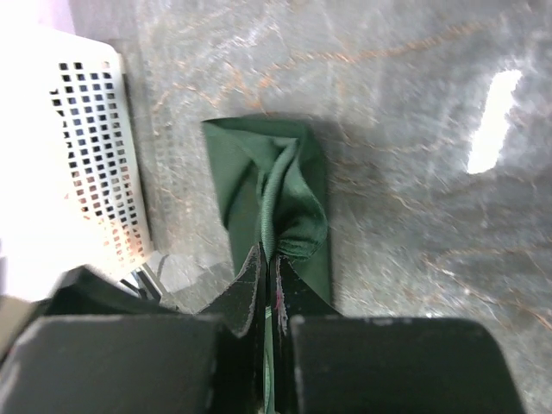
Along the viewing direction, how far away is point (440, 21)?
roughly 4.3 inches
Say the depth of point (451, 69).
roughly 4.3 inches
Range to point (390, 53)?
roughly 4.9 inches
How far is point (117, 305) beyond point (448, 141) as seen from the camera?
roughly 4.4 inches
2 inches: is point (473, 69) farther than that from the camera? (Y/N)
Y
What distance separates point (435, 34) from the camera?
roughly 4.4 inches
